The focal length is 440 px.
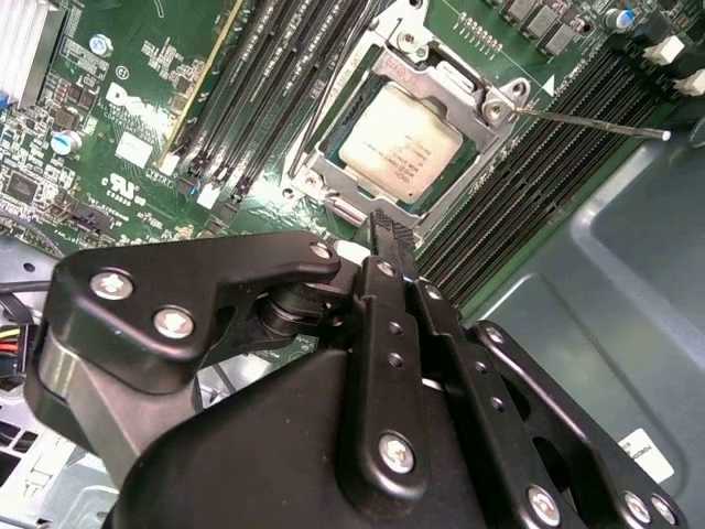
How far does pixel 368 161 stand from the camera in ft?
0.62

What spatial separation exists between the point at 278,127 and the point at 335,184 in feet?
0.11

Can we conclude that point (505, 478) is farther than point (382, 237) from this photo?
No

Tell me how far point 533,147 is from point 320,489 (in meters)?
0.18

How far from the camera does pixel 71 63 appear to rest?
173 millimetres

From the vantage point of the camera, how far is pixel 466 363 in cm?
9.6

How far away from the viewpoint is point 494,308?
229 mm

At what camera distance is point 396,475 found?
0.198 feet

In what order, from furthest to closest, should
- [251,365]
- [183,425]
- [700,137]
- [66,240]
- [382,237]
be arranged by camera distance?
[251,365], [66,240], [700,137], [382,237], [183,425]

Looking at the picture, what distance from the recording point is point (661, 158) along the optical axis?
0.19 meters

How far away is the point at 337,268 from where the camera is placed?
117mm

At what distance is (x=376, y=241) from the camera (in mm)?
148

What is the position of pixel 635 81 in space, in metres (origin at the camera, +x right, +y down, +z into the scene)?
(0.118, -0.075, 0.179)

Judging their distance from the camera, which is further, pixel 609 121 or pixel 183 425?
pixel 609 121

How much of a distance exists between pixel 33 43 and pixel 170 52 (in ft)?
0.16

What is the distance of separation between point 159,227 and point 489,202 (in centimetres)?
15.8

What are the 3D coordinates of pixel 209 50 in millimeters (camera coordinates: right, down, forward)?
(-56, -84, 172)

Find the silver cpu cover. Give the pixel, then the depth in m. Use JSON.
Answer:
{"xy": [446, 81], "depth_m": 0.172}
